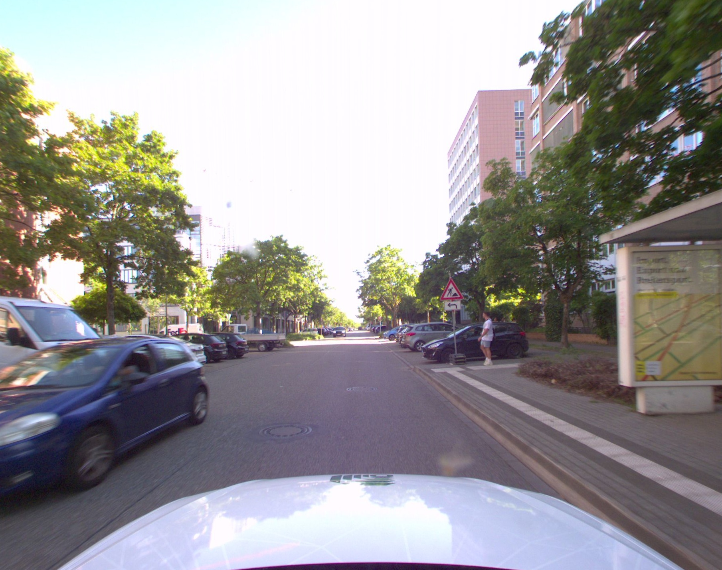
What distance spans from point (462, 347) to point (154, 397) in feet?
36.7

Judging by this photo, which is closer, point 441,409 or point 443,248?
point 441,409

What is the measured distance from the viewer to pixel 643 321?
17.3 ft

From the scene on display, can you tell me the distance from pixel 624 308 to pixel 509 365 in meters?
6.52

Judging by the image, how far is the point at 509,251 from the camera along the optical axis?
1812cm

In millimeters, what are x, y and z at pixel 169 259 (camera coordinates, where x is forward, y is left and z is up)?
(19831, 9739, 1217)

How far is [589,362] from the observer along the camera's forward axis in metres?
8.51

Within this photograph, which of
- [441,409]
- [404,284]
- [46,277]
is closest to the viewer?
[441,409]

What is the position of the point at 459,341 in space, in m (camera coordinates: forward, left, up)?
(14.25, -3.63, -2.10)

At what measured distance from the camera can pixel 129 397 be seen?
4.37 m

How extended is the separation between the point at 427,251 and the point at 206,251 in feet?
150

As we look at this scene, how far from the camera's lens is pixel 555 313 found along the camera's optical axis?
927 inches

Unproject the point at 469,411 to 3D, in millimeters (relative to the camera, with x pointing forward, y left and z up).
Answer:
(6423, -1838, -2139)

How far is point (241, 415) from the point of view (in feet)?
21.6

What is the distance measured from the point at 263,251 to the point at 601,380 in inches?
1213

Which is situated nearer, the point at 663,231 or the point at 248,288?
the point at 663,231

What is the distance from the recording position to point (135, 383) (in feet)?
14.9

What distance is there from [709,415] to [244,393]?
27.5 ft

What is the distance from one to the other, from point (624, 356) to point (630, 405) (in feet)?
3.21

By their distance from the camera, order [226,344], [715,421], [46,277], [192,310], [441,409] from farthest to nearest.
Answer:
[192,310], [46,277], [226,344], [441,409], [715,421]

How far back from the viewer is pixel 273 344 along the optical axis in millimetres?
26877

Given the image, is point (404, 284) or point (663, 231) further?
point (404, 284)

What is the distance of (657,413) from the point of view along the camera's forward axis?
5127mm
